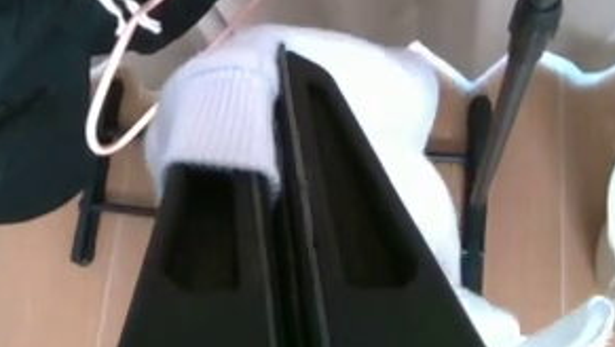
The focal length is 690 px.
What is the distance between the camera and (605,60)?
1251 millimetres

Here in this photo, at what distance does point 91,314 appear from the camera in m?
1.365

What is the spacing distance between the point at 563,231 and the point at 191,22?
2.617 feet

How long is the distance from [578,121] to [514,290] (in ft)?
1.085

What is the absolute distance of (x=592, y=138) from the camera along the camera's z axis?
1.305 meters

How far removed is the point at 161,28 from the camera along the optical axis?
0.757 meters

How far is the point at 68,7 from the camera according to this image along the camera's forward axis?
0.526 metres

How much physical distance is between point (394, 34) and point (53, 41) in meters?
0.785

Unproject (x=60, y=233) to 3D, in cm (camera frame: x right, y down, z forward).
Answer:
(-52.7, 13.0, 142.0)

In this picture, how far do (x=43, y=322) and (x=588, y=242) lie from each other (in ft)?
3.407

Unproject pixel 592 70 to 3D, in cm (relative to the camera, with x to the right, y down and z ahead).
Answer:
(50.5, -18.7, 129.2)

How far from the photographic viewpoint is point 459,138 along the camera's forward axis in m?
1.324

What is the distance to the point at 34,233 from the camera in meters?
1.424

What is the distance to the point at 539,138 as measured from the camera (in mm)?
1318

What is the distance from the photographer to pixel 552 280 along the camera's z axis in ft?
4.121

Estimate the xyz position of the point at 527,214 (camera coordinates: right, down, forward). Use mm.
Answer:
(382, 69, 1287)
